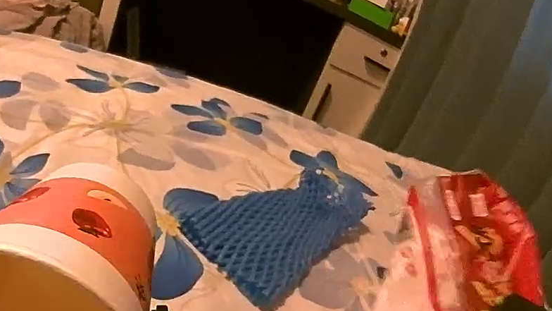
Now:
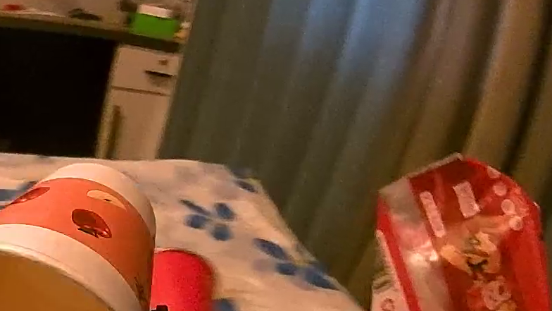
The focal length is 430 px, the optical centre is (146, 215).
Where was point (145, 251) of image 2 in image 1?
moved
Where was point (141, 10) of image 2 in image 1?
out of view
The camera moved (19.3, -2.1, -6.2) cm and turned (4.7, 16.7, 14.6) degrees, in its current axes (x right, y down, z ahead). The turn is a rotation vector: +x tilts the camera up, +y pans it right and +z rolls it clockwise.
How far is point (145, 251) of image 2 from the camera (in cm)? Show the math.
In image 1: it moved, so can't triangulate
Estimated depth ≈ 12.9 cm
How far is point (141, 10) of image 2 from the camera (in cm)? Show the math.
In image 1: out of view, so can't triangulate
Estimated depth ≈ 158.2 cm
